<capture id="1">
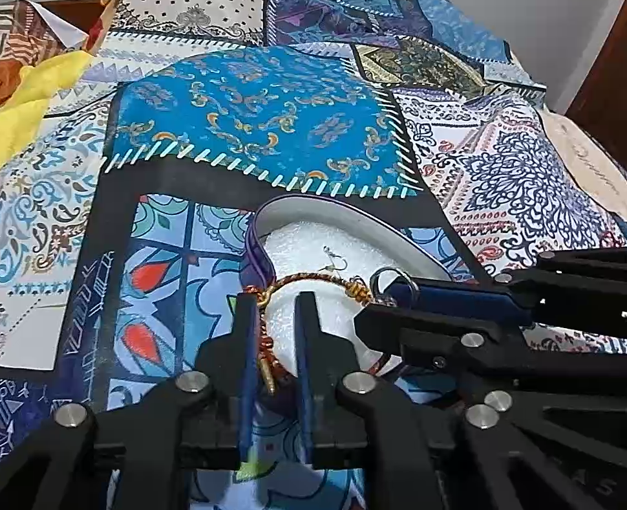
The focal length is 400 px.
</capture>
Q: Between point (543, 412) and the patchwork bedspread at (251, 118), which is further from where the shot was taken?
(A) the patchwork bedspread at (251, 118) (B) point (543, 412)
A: A
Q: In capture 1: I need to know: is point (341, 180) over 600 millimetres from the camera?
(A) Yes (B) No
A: B
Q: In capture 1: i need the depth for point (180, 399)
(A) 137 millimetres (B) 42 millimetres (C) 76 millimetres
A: C
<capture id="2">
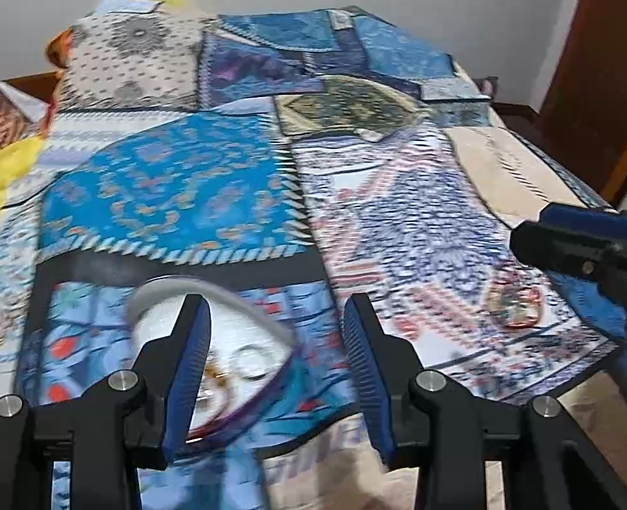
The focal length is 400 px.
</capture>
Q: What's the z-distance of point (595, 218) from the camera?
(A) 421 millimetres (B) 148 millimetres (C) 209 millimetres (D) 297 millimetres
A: B
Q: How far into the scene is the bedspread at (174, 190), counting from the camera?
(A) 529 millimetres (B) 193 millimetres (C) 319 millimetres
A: C
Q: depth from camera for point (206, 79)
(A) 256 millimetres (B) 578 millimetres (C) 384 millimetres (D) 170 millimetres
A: B
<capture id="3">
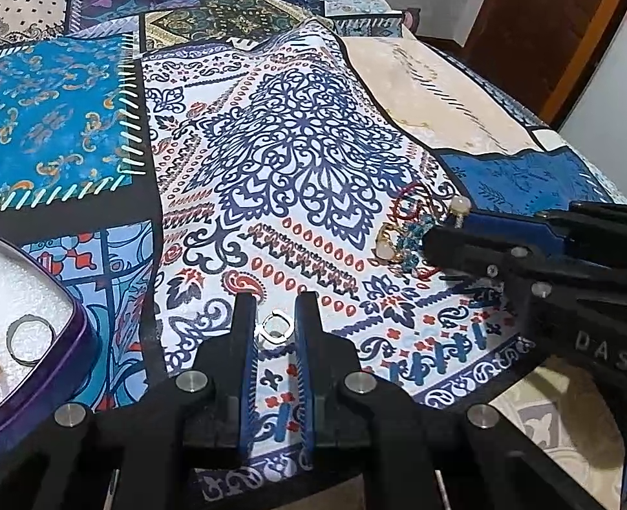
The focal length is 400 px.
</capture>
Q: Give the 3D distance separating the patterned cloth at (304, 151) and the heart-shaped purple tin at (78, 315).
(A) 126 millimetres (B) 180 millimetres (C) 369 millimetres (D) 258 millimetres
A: A
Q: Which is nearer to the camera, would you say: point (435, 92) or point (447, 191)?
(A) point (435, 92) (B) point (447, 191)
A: B
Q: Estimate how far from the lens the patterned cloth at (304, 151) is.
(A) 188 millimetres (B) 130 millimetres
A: A
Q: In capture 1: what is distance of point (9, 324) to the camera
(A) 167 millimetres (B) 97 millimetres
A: A
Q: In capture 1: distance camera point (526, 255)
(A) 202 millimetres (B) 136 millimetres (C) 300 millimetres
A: A
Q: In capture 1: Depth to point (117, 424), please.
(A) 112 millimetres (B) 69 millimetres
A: B
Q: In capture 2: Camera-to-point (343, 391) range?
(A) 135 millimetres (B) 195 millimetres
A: B
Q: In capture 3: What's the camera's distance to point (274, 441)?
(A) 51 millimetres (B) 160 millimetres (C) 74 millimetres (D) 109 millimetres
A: D
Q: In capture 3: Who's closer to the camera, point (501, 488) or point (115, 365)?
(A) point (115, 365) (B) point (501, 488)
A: B
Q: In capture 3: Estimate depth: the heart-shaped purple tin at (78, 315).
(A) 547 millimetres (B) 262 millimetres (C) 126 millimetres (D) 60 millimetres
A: C
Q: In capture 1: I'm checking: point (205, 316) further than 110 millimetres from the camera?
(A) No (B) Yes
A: B
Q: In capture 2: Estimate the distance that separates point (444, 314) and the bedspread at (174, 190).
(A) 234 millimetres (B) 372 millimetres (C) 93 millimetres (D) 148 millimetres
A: A
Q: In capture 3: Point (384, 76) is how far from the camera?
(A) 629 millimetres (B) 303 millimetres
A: B
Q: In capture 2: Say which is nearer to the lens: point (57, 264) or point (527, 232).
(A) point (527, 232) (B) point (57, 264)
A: A
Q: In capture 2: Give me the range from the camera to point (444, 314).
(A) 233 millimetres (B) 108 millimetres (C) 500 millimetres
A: A
